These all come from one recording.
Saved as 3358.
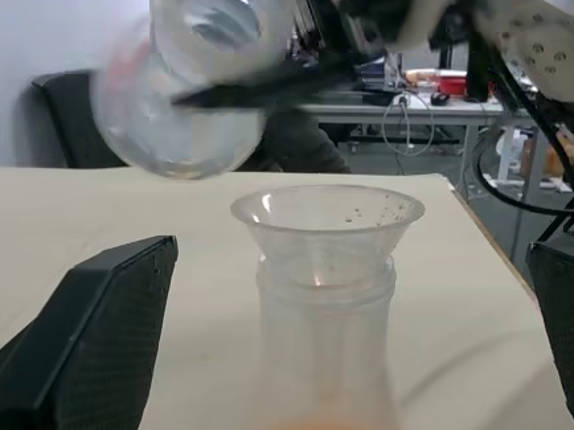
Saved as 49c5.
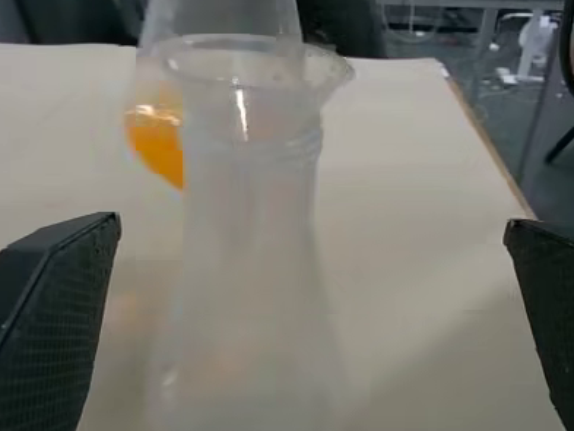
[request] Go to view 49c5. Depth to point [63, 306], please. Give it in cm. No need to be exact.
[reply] Roughly 7 cm.
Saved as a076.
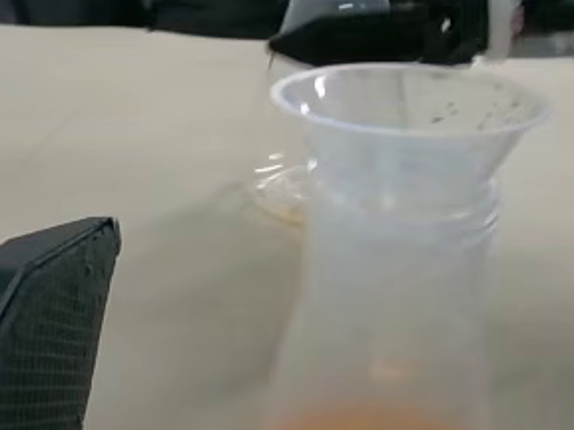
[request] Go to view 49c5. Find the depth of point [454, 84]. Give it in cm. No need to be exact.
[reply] 59 cm from the camera.
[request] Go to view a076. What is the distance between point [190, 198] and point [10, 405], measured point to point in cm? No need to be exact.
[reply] They're about 35 cm apart.
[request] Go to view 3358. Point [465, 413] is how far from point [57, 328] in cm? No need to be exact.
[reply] About 26 cm, straight-line.
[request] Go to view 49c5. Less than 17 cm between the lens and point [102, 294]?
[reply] Yes
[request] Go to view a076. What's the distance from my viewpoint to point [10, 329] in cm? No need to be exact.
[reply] Close to 7 cm.
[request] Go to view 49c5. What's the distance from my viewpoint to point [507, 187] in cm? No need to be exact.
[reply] It's about 40 cm away.
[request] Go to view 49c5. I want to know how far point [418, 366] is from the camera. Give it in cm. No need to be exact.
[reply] I'd say 25 cm.
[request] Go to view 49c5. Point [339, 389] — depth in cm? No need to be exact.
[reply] 23 cm or so.
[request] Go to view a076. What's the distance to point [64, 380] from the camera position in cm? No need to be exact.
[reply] I'd estimate 8 cm.
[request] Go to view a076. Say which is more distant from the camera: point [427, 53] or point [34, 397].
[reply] Point [427, 53] is the farther one.
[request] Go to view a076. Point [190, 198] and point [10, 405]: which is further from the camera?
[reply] point [190, 198]
